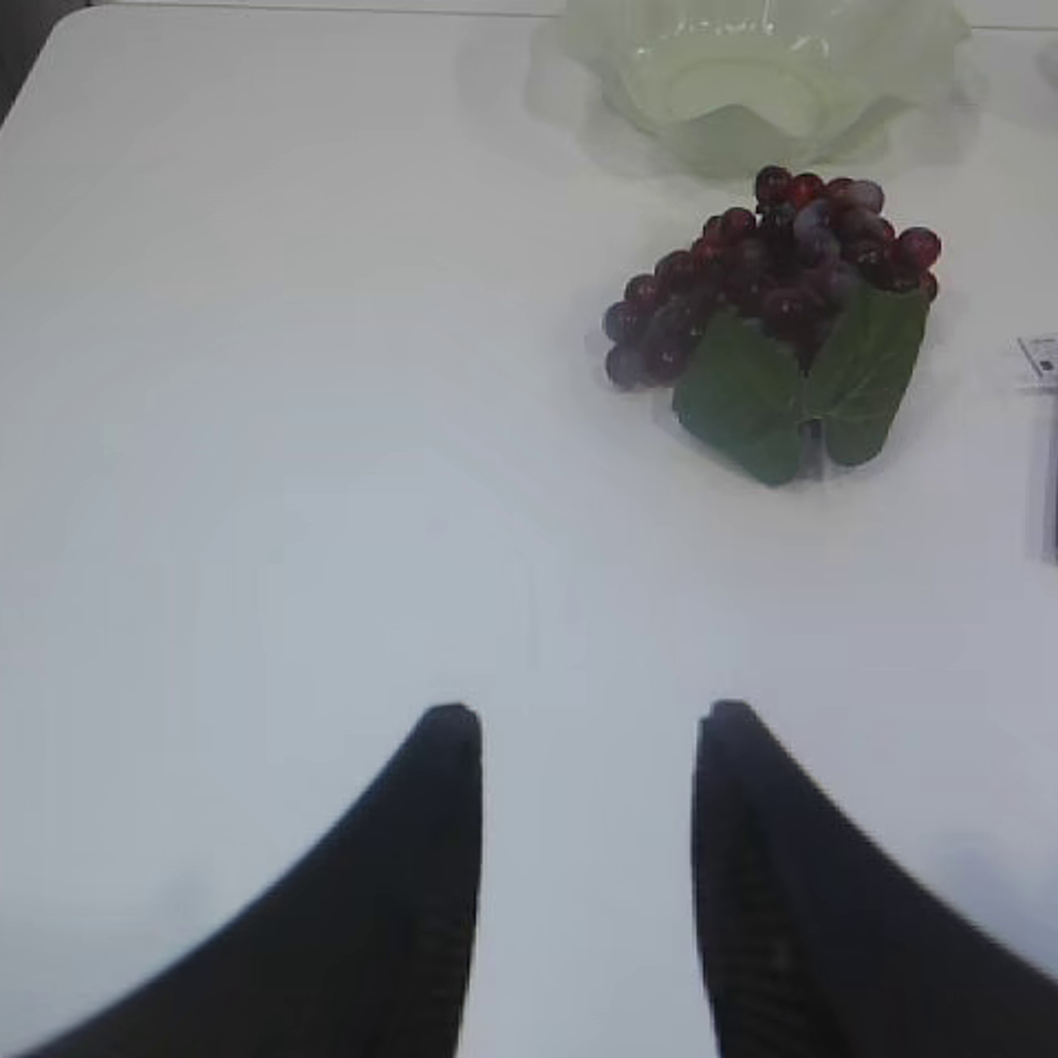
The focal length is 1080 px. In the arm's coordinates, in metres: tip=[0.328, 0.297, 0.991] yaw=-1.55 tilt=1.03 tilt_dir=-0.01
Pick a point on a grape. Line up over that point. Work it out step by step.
Grape: pixel (774, 181)
Where the gripper would land: below the image
Gap right in the image ~ 0.101 m
Gap up in the image ~ 0.373 m
Image right, in the arm's axes = (cos(yaw), sin(yaw)) = (cos(-1.55), sin(-1.55)) = (0.021, -1.000)
Image up, in the arm's axes = (-sin(yaw), cos(yaw)) = (1.000, 0.021)
Move = gap right * image right + gap up * image up = 0.101 * (0.021, -1.000) + 0.373 * (1.000, 0.021) = (0.375, -0.093) m
Target = tip + move = (0.328, 0.297) + (0.375, -0.093) = (0.703, 0.204) m
Distance to move = sqrt(0.375**2 + (-0.093)**2) = 0.386 m
Already lined up (within 0.02 m)? 0.386 >= 0.02, so no
